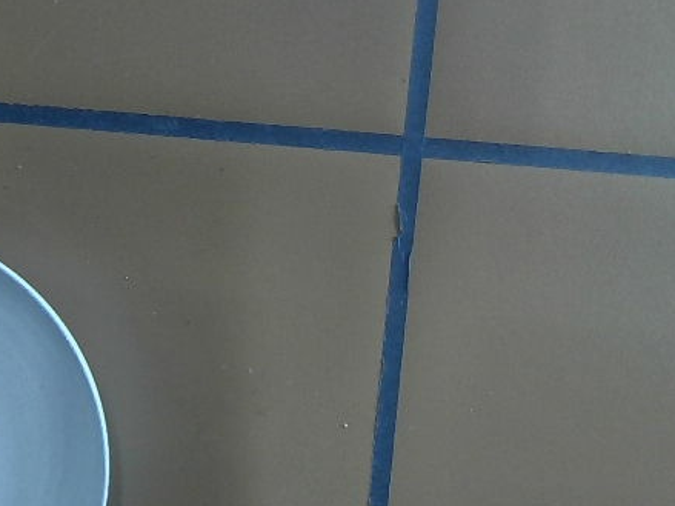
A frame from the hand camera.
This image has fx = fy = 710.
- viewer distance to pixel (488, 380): 358 mm.
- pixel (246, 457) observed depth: 358 mm.
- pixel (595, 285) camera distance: 356 mm.
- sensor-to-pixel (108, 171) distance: 344 mm.
